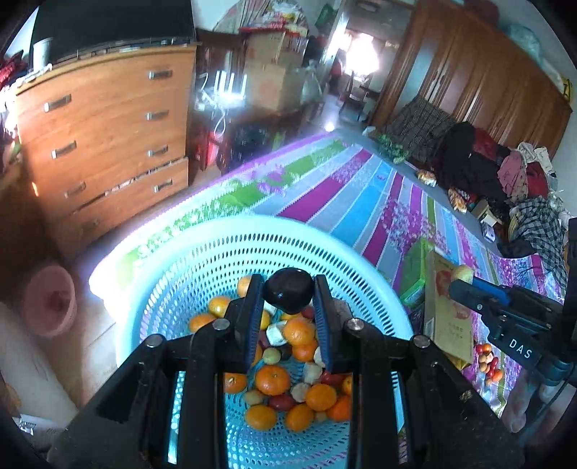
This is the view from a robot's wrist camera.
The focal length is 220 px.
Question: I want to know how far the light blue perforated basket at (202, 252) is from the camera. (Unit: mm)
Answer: 267

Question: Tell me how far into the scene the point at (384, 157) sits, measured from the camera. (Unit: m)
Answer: 1.035

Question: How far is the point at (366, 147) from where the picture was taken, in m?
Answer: 1.049

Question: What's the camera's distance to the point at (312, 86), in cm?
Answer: 160.7

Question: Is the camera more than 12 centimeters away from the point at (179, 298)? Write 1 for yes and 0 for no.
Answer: 1

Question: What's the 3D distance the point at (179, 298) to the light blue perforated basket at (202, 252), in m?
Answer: 0.068

